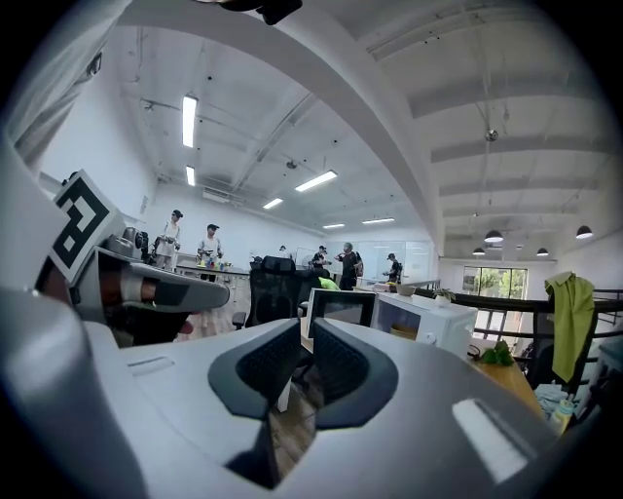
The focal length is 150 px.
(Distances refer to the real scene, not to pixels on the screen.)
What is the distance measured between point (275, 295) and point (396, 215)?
18.338ft

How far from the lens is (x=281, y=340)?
0.084 meters

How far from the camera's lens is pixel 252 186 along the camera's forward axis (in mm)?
4775

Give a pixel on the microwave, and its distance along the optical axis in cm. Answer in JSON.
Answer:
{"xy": [428, 325], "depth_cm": 37.5}

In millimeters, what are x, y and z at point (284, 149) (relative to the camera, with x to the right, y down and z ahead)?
(-590, -2251, 3041)

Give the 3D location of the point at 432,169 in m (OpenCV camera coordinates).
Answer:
(2.925, -1.829, 2.639)

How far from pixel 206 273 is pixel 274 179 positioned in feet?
11.132

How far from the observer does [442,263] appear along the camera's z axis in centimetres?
445.9

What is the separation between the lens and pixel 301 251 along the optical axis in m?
5.905

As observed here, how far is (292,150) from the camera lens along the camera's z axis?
305.6 centimetres

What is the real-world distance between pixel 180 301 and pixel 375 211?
619.9 cm

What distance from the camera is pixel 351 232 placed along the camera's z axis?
6.116m

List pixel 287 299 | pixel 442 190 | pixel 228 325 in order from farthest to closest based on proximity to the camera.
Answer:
pixel 442 190 > pixel 228 325 > pixel 287 299

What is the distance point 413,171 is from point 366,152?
2.013m

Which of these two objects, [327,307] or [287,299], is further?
[287,299]

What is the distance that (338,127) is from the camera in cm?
231.2

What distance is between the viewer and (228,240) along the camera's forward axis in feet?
15.780

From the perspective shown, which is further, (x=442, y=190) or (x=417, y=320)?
(x=442, y=190)
